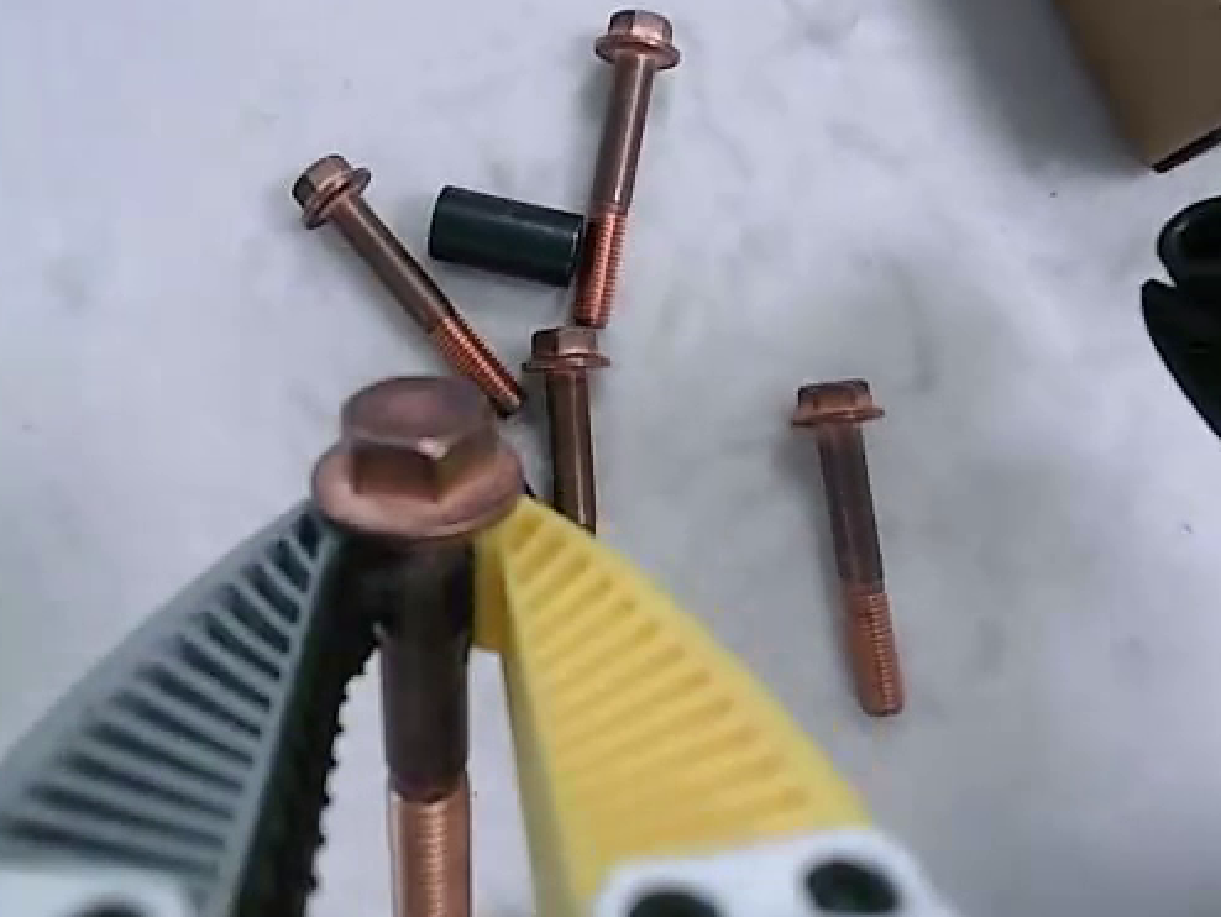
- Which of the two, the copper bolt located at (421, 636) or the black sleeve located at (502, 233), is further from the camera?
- The more distant is the black sleeve.
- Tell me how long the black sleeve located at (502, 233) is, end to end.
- I make the black sleeve located at (502, 233) about 0.04 m.
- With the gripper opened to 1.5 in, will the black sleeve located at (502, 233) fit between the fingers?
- Yes.
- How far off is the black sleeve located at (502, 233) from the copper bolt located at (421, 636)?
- Just about 0.15 m.
